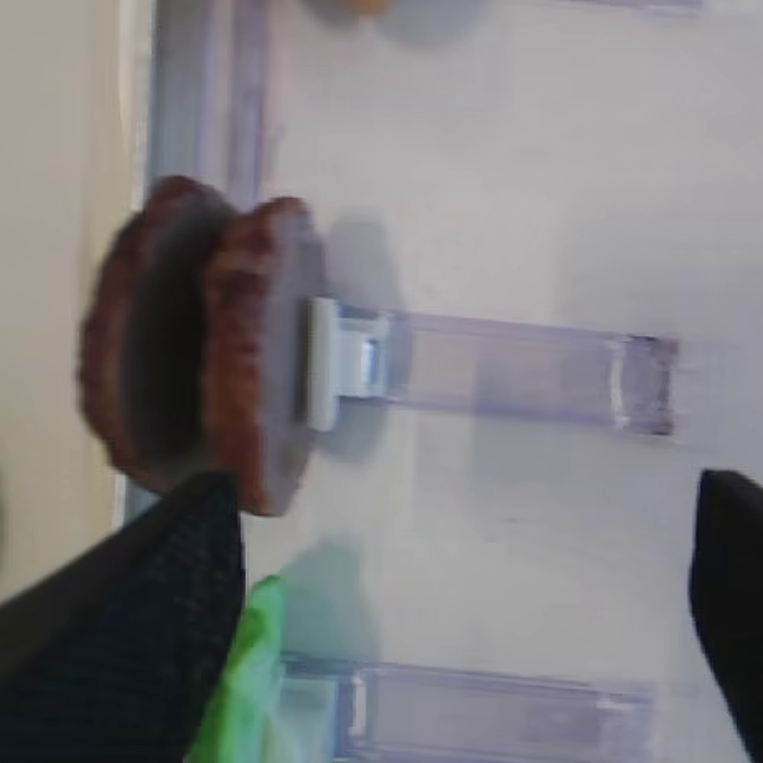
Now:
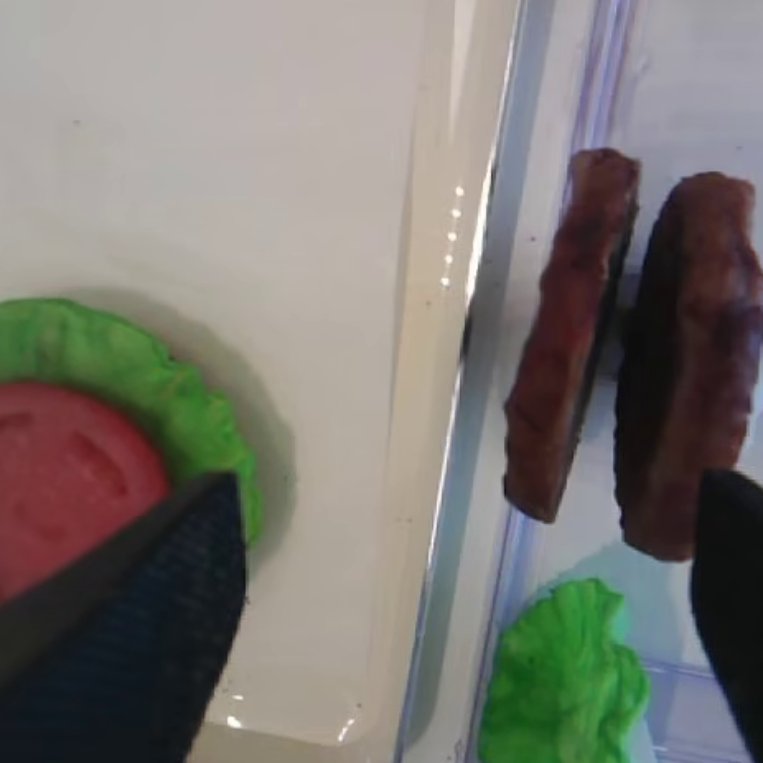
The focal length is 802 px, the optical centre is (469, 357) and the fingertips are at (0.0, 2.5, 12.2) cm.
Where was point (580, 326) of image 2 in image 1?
[118, 299]
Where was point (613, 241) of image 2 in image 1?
[155, 236]
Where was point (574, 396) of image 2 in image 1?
[117, 355]
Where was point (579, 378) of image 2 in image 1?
[120, 340]
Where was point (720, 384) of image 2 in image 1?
[229, 335]
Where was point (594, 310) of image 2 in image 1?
[133, 288]
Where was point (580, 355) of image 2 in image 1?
[119, 322]
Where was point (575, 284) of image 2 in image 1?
[118, 269]
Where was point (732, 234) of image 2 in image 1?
[256, 228]
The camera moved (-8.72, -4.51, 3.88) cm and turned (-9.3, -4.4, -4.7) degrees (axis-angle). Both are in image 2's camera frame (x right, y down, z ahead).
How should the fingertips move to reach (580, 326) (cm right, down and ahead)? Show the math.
In image 1: (118, 299)
Lens distortion: small
With the camera's turn undone = (118, 299) rotated by (9.3, 4.4, 4.7) degrees = (192, 143)
Shift in x = 192 - 580 = -388 px
Pixels from centre = 192 - 469 = -277 px
Depth = (focal length * move right - pixels from centre * move ahead) / shift = (802 * (-8.72) - (-277) * 3.88) / (-388) = (-6993.44 - (-1074.76)) / (-388) = -5918.68 / (-388) = 15.3 cm
Right of the camera = (x - centre x) * depth / focal length = (580 - 469) * 15.3 / 802 = 2.1 cm
Down from the camera = (y - centre y) * depth / focal length = (326 - 357) * 15.3 / 802 = -0.6 cm
Offset = (right, down, depth) - fingertips = (2.1, -0.6, 15.3) - (0.0, 2.5, 12.2) = (2.1, -3.1, 3.1) cm
Between the fingers? no
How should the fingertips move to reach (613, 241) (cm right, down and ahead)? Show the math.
In image 1: (155, 236)
Lens distortion: small
With the camera's turn undone = (155, 236) rotated by (9.3, 4.4, 4.7) degrees = (229, 80)
Shift in x = 229 - 613 = -384 px
Pixels from centre = 229 - 469 = -240 px
Depth = (focal length * move right - pixels from centre * move ahead) / shift = (802 * (-8.72) - (-240) * 3.88) / (-384) = (-6993.44 - (-931.2)) / (-384) = -6062.24 / (-384) = 15.8 cm
Right of the camera = (x - centre x) * depth / focal length = (613 - 469) * 15.8 / 802 = 2.8 cm
Down from the camera = (y - centre y) * depth / focal length = (241 - 357) * 15.8 / 802 = -2.3 cm
Offset = (right, down, depth) - fingertips = (2.8, -2.3, 15.8) - (0.0, 2.5, 12.2) = (2.8, -4.8, 3.6) cm
Between the fingers? no
